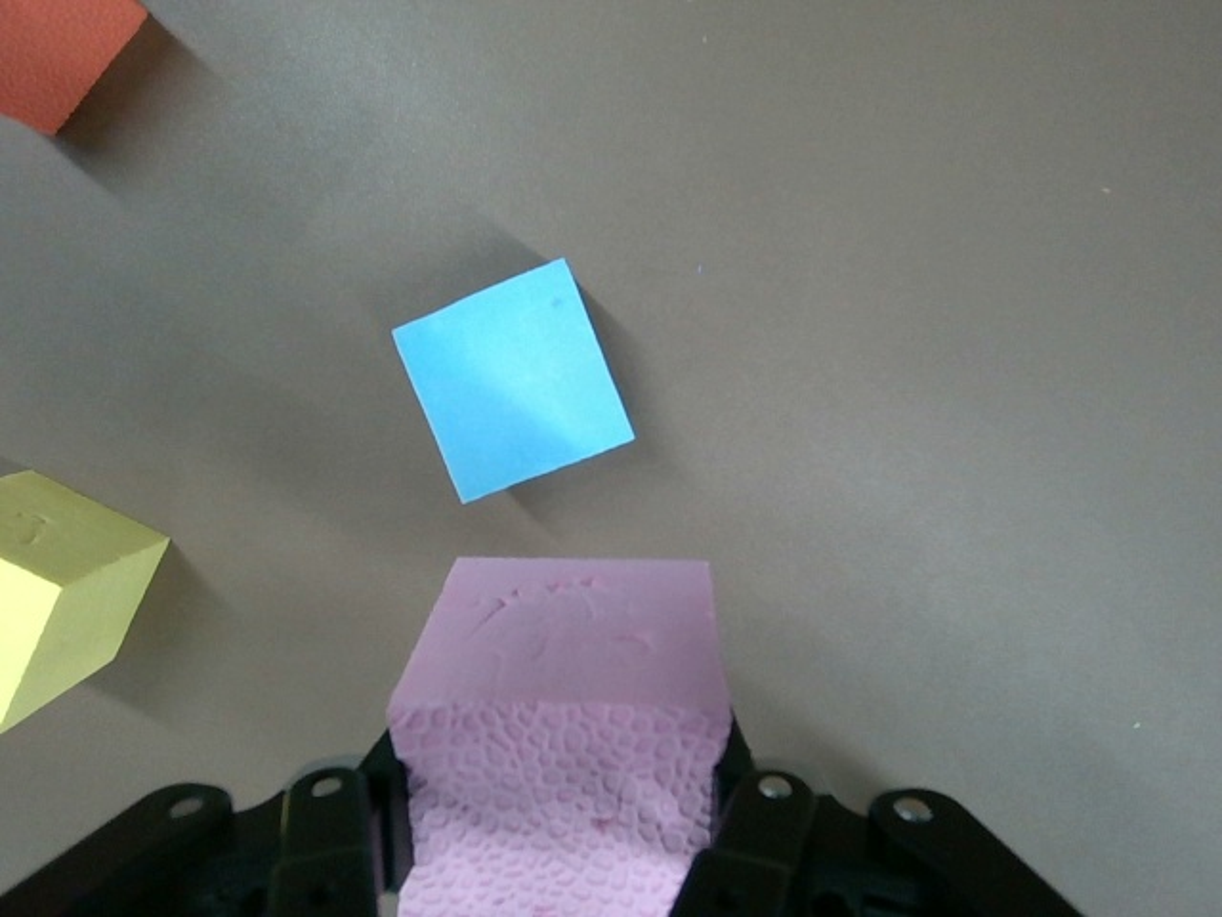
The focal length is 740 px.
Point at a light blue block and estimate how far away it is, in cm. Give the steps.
Pixel: (506, 367)
Edge pixels: (477, 294), (548, 471)
Span in the image = sqrt((548 - 477)^2 + (471 - 294)^2) = 191 px
Physical span ≈ 6.0 cm
Distance = focal length * physical span / span in the image = 740 * 6.0 / 191 = 23.2 cm
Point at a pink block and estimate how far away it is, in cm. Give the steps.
Pixel: (562, 698)
Edge pixels: (394, 737), (726, 737)
Span in the image = 726 - 394 = 332 px
Physical span ≈ 5.7 cm
Distance = focal length * physical span / span in the image = 740 * 5.7 / 332 = 12.7 cm
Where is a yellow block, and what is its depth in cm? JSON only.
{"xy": [79, 564], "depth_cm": 25.4}
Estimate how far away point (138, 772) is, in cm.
31.5
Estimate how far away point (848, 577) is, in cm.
30.6
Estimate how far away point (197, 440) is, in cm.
29.3
